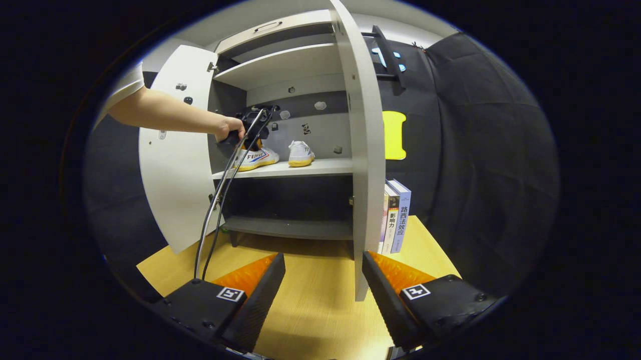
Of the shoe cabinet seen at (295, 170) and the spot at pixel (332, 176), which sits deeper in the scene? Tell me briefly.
Farther: the spot at pixel (332, 176)
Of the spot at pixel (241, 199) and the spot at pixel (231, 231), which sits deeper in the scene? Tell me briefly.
Farther: the spot at pixel (241, 199)
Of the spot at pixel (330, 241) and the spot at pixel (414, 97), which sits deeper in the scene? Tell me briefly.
Farther: the spot at pixel (414, 97)
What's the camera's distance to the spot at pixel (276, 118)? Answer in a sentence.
It's 0.628 m away.
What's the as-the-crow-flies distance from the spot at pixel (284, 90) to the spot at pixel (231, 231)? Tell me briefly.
approx 0.719 m
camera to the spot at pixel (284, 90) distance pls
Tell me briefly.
Somewhere near 0.583 m.
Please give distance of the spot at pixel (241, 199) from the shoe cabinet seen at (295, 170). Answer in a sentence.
That's roughly 0.401 m.
